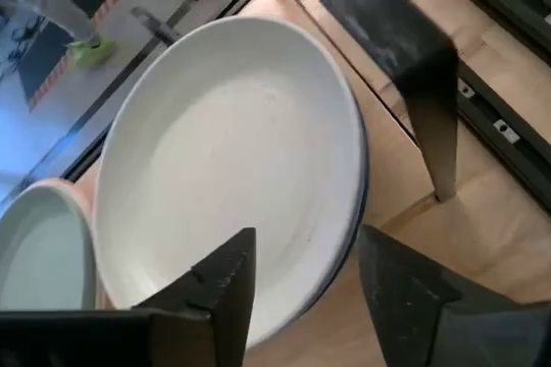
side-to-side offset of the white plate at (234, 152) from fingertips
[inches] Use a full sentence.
In the left-right direction, the white plate at (234, 152) is displaced from the claw by 1.5 in to the left.

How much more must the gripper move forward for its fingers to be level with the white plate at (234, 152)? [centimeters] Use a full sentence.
Projected onto the approach axis, the distance from the fingertips to the white plate at (234, 152) comes to 11.8 cm.

